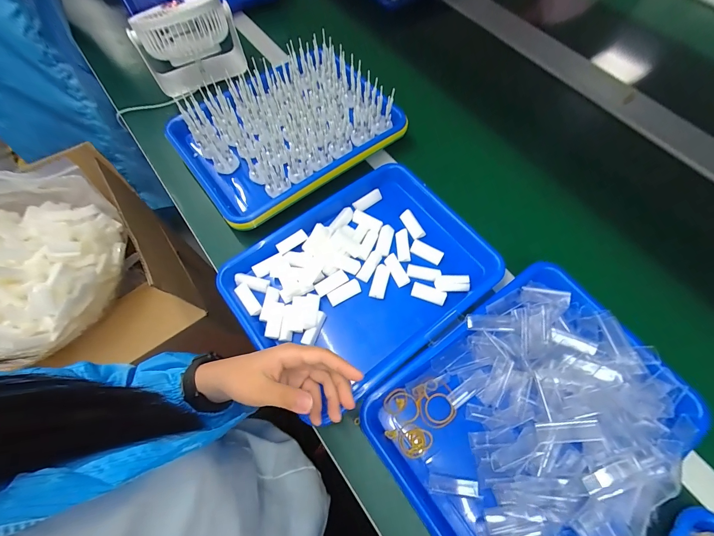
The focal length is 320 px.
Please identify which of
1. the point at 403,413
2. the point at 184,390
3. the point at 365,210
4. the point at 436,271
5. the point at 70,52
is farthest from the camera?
the point at 70,52

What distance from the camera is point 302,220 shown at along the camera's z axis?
1.506ft

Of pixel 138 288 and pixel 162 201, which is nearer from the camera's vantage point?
pixel 138 288

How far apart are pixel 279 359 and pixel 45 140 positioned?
3.162 ft

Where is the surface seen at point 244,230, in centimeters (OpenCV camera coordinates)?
(-16.4, -5.4, 45.9)

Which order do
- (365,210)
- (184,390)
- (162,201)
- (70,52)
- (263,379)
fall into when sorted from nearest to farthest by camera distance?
(263,379) → (184,390) → (365,210) → (70,52) → (162,201)

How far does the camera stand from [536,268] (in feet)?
1.41

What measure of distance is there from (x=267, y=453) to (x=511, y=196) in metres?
1.01

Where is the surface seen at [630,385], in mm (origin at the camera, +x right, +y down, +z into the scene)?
(306, 132, 353)

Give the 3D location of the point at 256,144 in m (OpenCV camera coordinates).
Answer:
(-0.162, -0.199, 0.509)

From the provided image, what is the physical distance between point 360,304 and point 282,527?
25.4 cm

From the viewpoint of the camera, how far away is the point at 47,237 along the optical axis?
570mm

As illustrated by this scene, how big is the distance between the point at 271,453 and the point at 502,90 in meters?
1.10

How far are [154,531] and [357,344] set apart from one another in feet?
0.84

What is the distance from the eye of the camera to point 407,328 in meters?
0.42

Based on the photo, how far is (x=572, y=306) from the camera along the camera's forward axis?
1.373ft

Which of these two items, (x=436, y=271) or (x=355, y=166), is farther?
(x=355, y=166)

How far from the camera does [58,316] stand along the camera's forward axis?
0.56 metres

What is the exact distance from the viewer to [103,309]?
655mm

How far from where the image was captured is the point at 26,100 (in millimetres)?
726

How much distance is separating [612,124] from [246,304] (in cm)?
95.4

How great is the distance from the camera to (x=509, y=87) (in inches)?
36.82

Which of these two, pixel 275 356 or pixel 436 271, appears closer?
pixel 275 356
